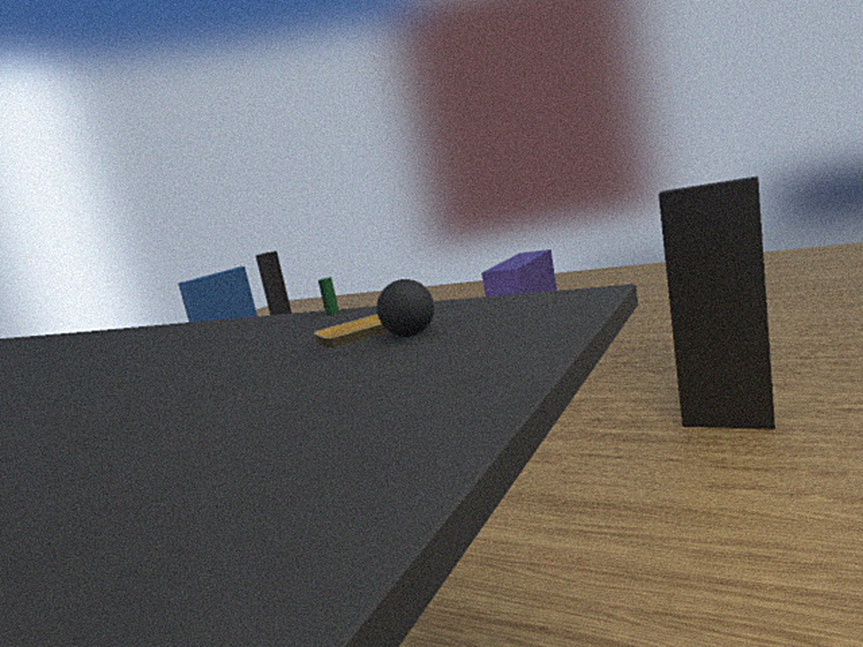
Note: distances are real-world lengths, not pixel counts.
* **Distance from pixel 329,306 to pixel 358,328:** 16 cm
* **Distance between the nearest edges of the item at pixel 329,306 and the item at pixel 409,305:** 24 cm
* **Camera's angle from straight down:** 78 degrees
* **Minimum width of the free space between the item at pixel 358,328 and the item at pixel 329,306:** 15 cm
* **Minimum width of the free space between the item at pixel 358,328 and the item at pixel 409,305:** 2 cm
